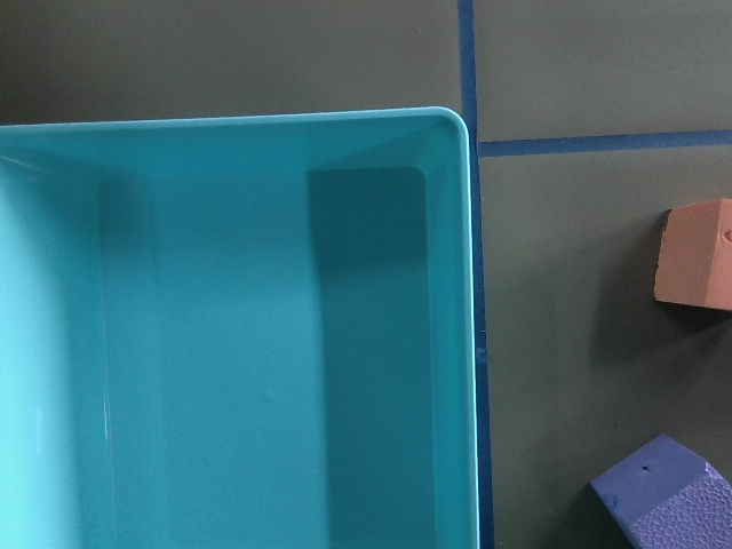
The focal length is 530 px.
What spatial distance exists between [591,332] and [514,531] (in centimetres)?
14.7

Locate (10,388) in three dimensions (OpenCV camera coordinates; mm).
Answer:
(-198, 62, 296)

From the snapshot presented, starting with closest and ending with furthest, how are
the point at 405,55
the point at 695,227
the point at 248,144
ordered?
the point at 248,144
the point at 695,227
the point at 405,55

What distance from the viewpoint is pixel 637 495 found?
0.326 m

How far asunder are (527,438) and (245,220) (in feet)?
0.798

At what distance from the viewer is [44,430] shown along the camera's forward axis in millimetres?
321

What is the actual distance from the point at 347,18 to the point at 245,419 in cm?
27.9

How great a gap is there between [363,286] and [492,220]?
3.86 inches

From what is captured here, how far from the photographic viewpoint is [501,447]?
1.196ft

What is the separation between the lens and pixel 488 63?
0.355 meters

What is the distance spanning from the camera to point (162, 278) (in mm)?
363

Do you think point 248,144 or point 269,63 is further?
point 269,63

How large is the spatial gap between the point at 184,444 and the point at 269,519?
0.257 ft

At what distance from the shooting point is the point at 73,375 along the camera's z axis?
34.4cm

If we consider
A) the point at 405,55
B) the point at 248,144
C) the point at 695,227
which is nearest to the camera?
the point at 248,144

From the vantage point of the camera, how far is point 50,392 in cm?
32.6

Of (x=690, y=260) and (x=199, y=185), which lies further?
(x=199, y=185)

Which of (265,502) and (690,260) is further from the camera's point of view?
(265,502)

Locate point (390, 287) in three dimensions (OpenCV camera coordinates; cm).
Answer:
(1.6, 0.7, 36.0)

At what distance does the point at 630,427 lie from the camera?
0.362 metres

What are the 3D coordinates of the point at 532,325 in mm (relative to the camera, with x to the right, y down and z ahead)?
(112, 32, 361)

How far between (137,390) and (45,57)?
0.774 ft

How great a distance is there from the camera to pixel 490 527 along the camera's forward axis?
36.7 cm
